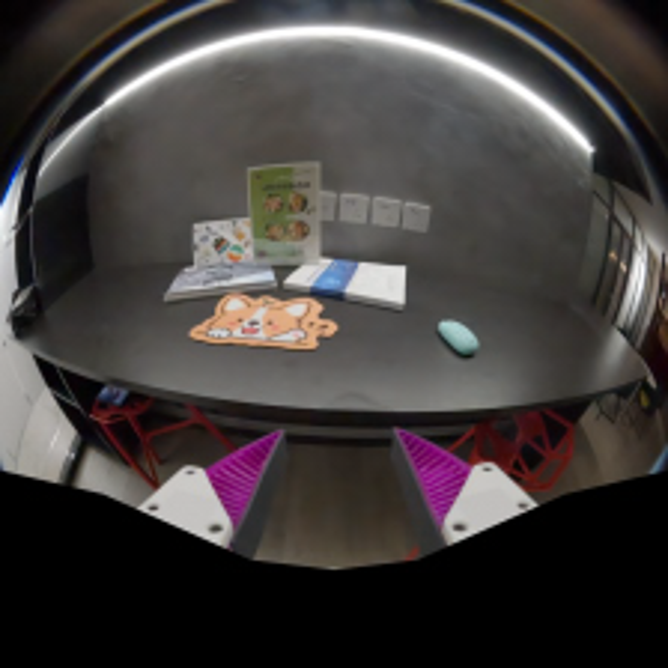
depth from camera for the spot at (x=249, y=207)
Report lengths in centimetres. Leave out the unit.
67.5
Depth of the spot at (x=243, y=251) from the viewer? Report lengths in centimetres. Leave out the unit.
78.4
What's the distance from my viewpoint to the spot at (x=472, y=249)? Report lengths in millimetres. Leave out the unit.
802
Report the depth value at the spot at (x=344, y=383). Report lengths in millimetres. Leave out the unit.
386
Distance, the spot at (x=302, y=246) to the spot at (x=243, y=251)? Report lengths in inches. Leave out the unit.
8.1
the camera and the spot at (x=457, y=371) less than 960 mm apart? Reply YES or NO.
YES
